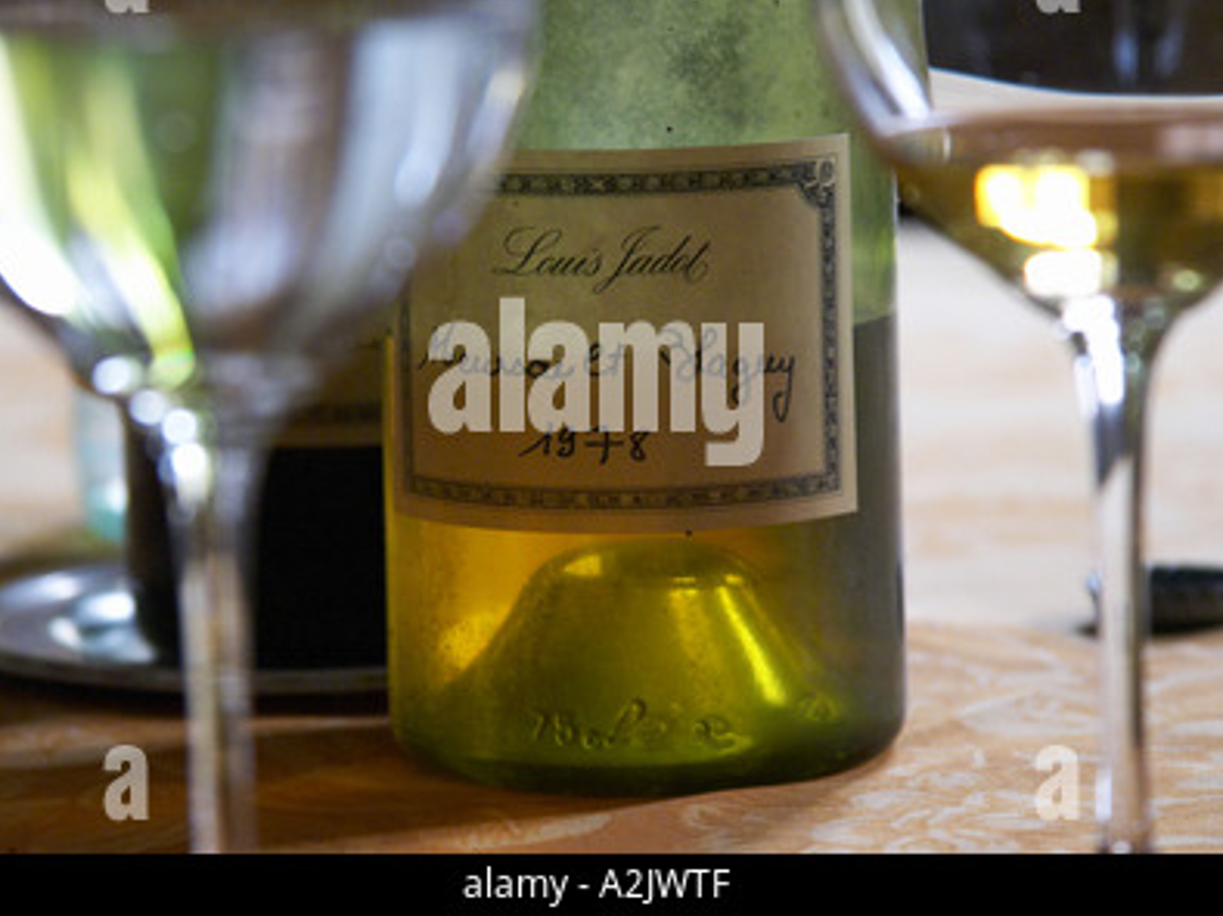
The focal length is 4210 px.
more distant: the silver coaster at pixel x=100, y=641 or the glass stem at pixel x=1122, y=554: the silver coaster
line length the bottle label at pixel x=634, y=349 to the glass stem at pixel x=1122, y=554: 10.3 centimetres
